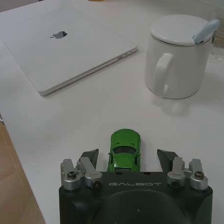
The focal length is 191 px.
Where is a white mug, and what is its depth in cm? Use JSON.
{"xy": [176, 57], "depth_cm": 24.4}
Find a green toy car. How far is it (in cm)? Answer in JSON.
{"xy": [125, 149], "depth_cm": 22.6}
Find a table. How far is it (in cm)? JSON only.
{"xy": [218, 140], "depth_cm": 24.8}
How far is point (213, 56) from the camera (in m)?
0.365
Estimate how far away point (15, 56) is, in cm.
38.9
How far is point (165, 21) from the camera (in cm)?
26.4
